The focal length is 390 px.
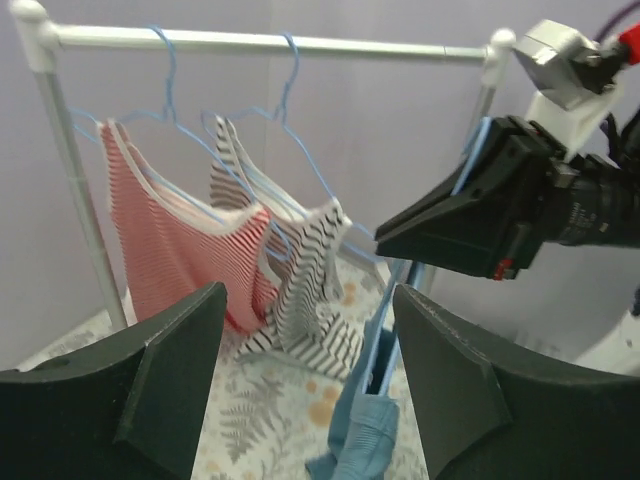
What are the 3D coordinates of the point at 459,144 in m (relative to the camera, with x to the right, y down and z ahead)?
(0.278, -0.187, 0.737)

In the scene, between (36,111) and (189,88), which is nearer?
(36,111)

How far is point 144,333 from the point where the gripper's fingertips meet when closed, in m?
0.07

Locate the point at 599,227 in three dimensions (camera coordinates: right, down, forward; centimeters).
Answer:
(19.2, -1.1, 25.9)

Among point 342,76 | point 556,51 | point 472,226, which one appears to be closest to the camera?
point 556,51

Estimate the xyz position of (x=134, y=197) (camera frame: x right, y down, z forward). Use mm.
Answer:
(-268, -70, 590)

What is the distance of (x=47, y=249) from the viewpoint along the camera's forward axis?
673 mm

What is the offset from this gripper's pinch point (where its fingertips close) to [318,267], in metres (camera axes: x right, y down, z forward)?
(0.010, 0.016, 0.410)

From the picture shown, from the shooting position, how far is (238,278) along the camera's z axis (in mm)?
578

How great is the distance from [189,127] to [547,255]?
752 mm

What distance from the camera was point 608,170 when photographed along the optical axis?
0.26 metres

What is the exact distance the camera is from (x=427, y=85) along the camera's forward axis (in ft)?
2.37

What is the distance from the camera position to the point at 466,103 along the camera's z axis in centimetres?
69.5

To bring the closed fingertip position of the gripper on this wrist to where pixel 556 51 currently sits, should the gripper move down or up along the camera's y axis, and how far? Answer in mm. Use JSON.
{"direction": "up", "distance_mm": 126}

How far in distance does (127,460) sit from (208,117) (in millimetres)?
839

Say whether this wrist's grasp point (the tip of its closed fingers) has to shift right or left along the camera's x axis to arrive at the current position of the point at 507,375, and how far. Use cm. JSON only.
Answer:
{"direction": "right", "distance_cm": 3.4}

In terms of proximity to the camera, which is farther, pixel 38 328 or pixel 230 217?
pixel 38 328

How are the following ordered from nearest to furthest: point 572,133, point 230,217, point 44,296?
point 572,133 < point 230,217 < point 44,296

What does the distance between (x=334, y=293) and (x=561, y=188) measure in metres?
0.40

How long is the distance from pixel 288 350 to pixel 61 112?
0.51 metres

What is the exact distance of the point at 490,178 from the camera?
259mm

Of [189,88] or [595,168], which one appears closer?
[595,168]

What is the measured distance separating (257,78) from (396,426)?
0.84 m

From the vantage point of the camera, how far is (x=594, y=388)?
44 mm

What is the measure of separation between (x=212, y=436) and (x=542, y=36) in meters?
0.68

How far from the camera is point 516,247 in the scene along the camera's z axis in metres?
0.27

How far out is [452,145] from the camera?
0.75 m
